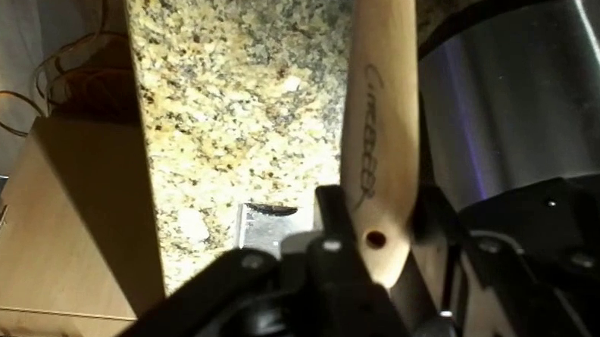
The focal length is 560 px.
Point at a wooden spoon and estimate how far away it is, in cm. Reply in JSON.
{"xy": [379, 150], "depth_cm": 16.3}
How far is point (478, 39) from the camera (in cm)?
35.9
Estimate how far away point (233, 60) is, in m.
0.452
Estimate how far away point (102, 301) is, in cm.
131.2
